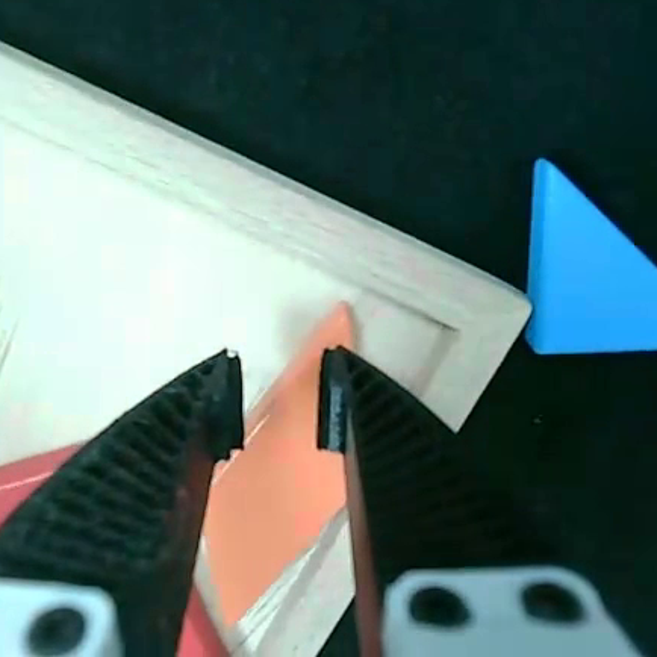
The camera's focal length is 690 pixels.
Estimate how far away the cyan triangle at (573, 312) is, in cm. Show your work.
True size ≈ 2.4 cm
Endpoints: (536, 351), (637, 249)
Size in the image = √((637 − 536)² + (351 − 249)²) = 144 px
Depth = focal length × true size / size in the image = 690 × 2.4 / 144 = 11.5 cm
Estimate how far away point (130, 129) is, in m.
0.120
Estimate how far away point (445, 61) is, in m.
0.116
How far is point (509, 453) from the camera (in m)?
0.139
